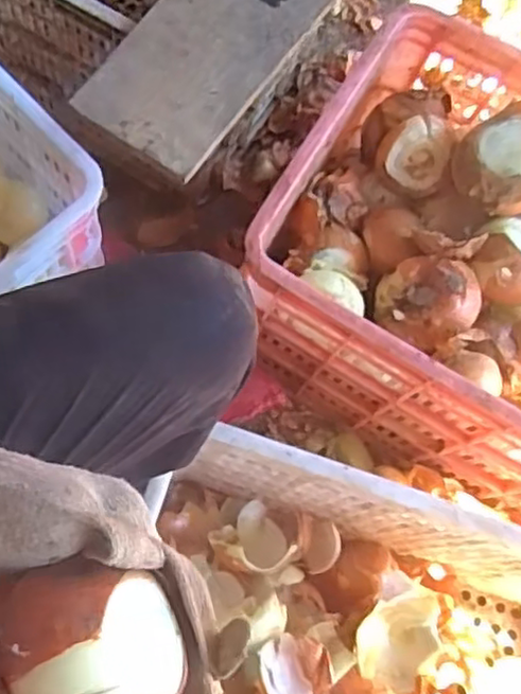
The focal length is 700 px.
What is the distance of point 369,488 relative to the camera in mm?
602

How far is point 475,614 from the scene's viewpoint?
84.3 cm

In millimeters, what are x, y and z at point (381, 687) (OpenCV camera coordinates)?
(111, 335, 705)

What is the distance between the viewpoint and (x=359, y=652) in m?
0.722

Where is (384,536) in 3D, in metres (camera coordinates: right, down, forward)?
(0.121, 0.200, 0.760)

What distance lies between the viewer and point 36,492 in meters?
0.254

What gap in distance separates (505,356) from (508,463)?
4.12 inches

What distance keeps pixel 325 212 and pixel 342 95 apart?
4.65 inches

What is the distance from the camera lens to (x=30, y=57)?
842 mm

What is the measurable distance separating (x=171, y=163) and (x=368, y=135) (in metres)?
0.258

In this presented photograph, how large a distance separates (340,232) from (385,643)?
42.9 cm

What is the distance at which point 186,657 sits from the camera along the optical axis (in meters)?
0.280

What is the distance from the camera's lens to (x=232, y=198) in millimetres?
993

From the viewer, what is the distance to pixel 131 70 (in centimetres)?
65.9

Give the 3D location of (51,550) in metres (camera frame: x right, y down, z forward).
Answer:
(-0.080, 0.078, 0.253)

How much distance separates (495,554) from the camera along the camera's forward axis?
664mm
